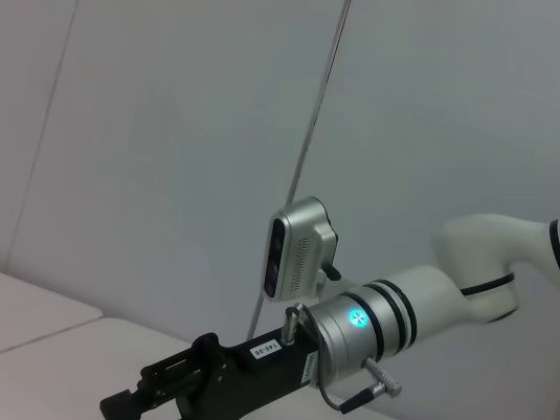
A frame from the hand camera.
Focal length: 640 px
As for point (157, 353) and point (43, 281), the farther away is point (43, 281).
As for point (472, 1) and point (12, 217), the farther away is point (12, 217).
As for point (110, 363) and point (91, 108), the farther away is point (91, 108).
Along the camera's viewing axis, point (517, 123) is 0.754 metres out.
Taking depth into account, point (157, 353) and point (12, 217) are 0.310 metres apart.
